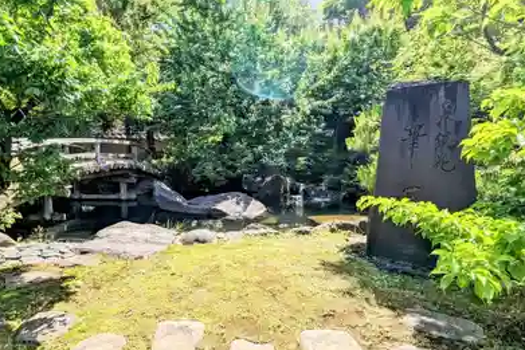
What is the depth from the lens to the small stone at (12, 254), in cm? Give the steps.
Opposite edges: (3, 253), (19, 253)
Physical size across the line of sight ≈ 23.8 cm
Size in the image = 19 - 3 = 16 px
Focal length ≈ 370 px
Depth = focal length × physical size / size in the image = 370 × 23.8 / 16 = 550.4 cm
